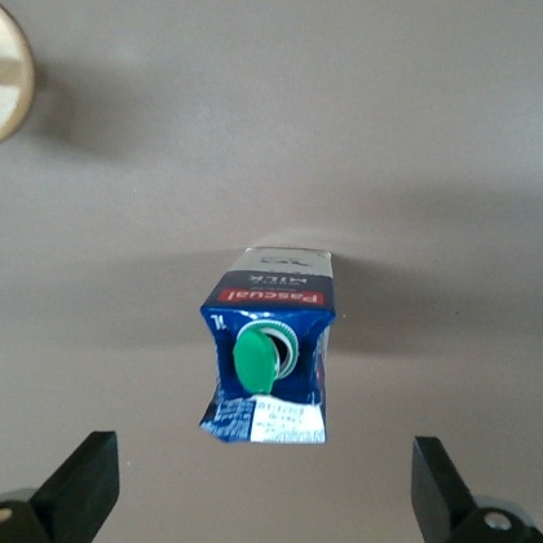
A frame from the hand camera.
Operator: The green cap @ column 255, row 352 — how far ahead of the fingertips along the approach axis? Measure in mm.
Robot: 84 millimetres.
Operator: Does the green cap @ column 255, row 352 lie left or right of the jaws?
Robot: Left.
